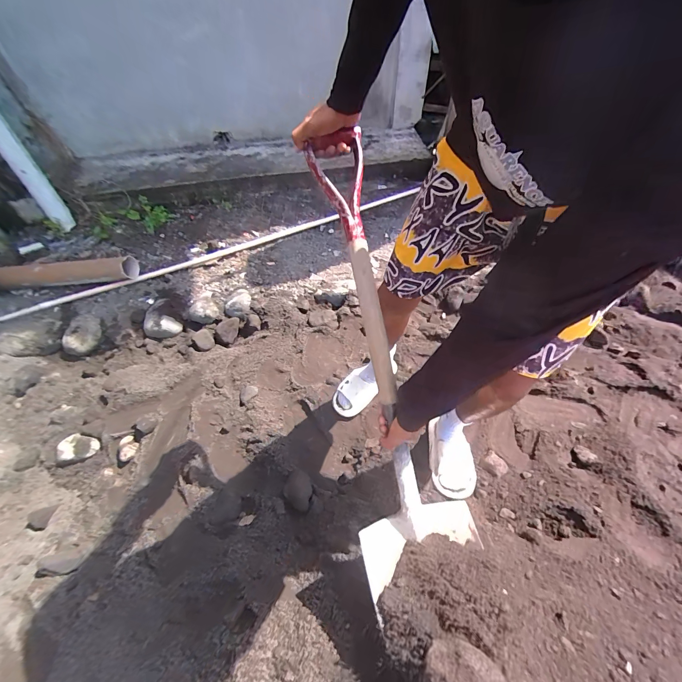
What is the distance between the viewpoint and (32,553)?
857 millimetres

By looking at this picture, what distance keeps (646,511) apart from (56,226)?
265.4cm

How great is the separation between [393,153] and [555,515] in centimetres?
217.3

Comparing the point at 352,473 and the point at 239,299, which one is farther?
the point at 239,299

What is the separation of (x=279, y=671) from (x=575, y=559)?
66.1 centimetres

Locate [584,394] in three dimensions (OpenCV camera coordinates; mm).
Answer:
(838, 185, 1117)

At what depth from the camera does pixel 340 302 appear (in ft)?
4.952

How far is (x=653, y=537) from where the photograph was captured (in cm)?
77.1

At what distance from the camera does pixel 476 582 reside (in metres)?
0.548

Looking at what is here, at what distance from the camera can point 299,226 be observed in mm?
1882

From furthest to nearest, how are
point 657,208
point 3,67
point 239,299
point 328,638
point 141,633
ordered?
1. point 3,67
2. point 239,299
3. point 141,633
4. point 328,638
5. point 657,208

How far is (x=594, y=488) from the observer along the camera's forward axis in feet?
2.835

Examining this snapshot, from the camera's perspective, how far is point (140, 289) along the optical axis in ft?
5.104

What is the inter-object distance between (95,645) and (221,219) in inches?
74.13

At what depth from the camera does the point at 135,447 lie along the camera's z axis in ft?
3.362

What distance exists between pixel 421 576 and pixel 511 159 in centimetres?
63.1

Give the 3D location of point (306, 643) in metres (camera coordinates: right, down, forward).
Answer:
(-0.067, 0.591, 0.635)

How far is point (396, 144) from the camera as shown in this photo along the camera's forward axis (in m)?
2.215

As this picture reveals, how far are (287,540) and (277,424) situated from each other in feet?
1.159

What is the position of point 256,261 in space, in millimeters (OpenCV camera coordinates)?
(-445, -416, 1703)

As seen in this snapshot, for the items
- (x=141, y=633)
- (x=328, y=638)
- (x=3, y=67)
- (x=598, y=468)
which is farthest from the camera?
(x=3, y=67)

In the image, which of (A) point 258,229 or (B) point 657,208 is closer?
(B) point 657,208
